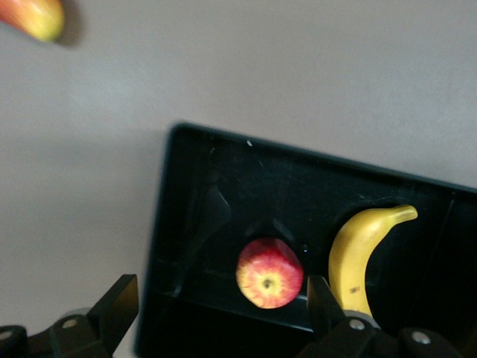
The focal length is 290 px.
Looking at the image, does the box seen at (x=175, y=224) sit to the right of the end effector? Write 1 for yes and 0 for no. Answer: 0
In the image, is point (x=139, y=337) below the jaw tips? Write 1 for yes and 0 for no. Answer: 1
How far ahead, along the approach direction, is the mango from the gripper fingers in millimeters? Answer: approximately 145 millimetres
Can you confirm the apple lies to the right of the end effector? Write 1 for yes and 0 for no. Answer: 1
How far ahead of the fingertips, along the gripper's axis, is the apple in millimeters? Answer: approximately 127 millimetres
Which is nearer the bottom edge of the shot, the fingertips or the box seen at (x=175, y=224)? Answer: the fingertips
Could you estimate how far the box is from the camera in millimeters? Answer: approximately 313 millimetres
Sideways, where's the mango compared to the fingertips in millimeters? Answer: 203 millimetres left
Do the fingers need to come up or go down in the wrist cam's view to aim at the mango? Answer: up
